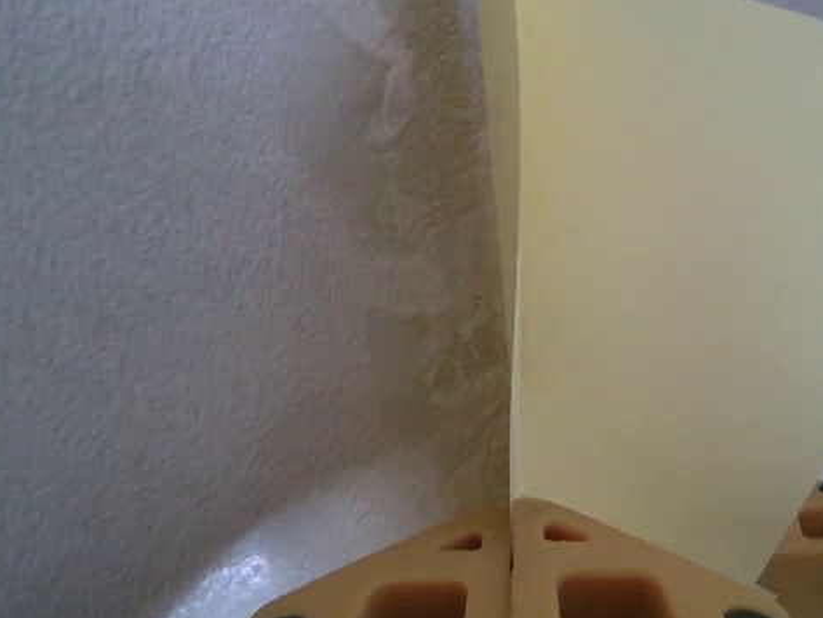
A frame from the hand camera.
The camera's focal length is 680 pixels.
7.9 cm forward along the gripper axis — would that still leave it short of the pale yellow paper at [750, 185]? Return a boolean.
false
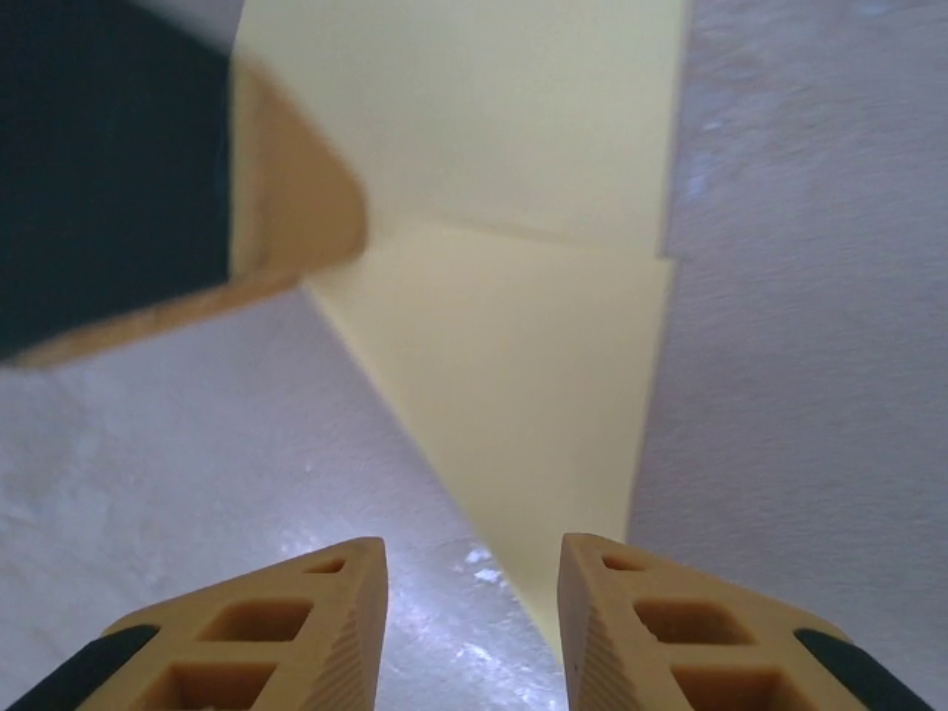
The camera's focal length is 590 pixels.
3 cm forward along the gripper axis — would that still leave it short of the pale yellow paper at [508, 347]? Return a boolean.
true
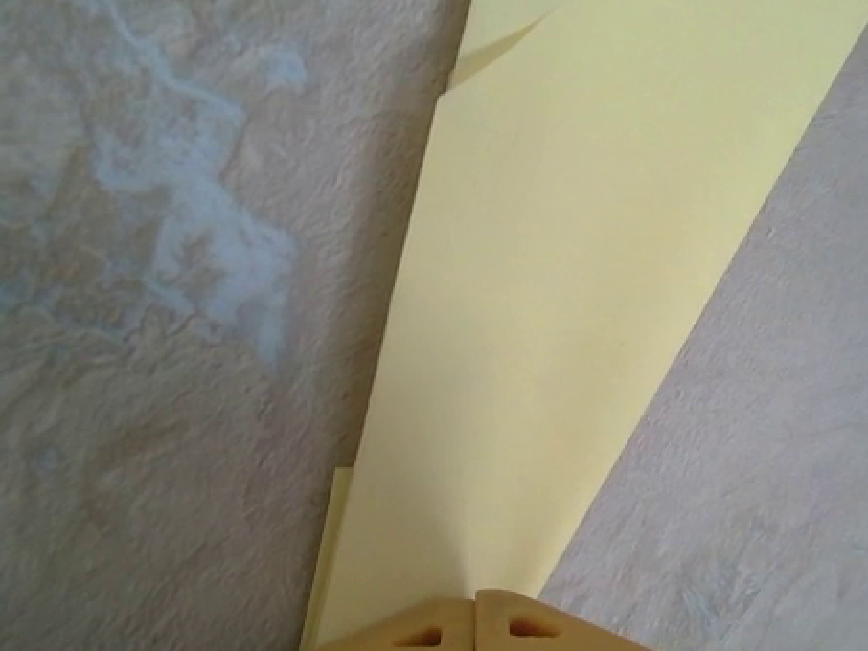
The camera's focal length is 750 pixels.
5.4 cm forward along the gripper axis — would that still leave it short of the pale yellow paper at [606, 163]? Return a boolean.
false
